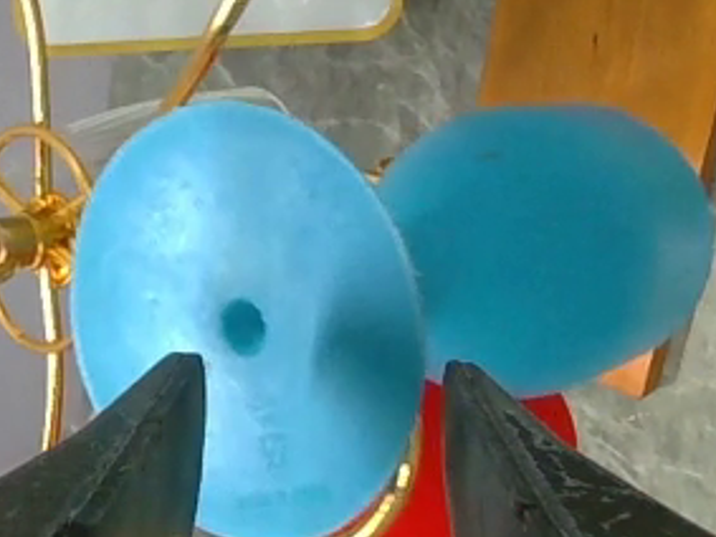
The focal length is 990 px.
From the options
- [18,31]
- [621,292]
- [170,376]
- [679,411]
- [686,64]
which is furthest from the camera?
[18,31]

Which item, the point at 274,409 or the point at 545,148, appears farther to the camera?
the point at 545,148

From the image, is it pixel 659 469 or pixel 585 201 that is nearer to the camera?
pixel 585 201

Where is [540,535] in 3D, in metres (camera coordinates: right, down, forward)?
(0.016, 0.024, 0.088)

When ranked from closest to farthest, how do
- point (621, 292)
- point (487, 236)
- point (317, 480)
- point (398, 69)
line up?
point (317, 480), point (487, 236), point (621, 292), point (398, 69)

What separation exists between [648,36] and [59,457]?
39.5 cm

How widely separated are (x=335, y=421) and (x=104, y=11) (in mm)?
430

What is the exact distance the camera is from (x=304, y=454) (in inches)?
6.10

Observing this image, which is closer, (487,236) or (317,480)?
(317,480)

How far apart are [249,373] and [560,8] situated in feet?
1.174

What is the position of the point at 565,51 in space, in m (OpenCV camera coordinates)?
(0.098, -0.102, 0.470)

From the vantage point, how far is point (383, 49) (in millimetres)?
559

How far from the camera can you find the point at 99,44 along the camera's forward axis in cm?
53.1

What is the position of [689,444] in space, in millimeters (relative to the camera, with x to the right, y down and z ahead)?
(160, 85, 482)

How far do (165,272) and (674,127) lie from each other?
1.109 ft

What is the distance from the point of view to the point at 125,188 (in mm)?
160

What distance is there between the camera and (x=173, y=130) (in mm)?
154

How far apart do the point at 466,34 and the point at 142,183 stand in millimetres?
391

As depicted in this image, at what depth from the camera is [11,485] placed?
0.095 metres

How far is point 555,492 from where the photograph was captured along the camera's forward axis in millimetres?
96

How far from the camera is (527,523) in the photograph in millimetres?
93

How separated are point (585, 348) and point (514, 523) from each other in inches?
5.56

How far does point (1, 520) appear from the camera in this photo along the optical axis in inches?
3.39
